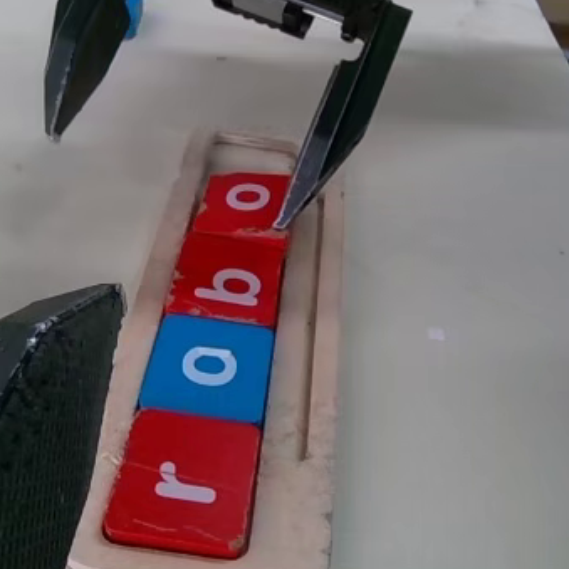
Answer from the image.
In this photo, of the blue block at (210, 366) and the wooden tray, the more distant one is the blue block.
The width of the blue block at (210, 366) is 3 cm.
The segment joining the blue block at (210, 366) and the wooden tray at (284, 564) has a length of 5 cm.
